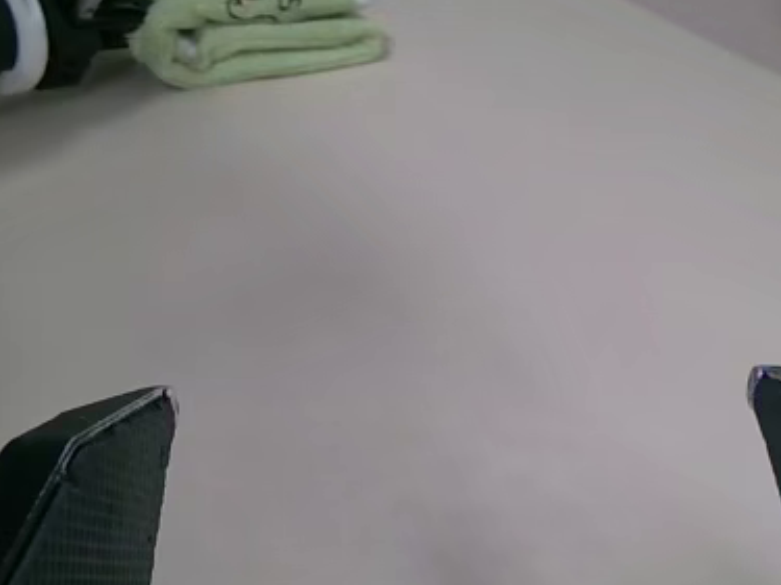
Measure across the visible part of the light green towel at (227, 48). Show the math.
Actual size: about 16.2 cm
Edges: (131, 41), (379, 60)
Apparent size = sqrt((379 - 131)^2 + (60 - 41)^2) = 249 px
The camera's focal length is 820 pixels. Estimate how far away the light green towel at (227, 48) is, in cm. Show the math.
Distance = focal length * actual size / apparent size = 820 * 16.2 / 249 = 53.3 cm
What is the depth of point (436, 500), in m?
0.266
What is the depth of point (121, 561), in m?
0.081
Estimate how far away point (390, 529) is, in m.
0.258
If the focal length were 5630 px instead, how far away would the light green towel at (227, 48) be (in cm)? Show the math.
Distance = focal length * actual size / apparent size = 5630 * 16.2 / 249 = 366.3 cm
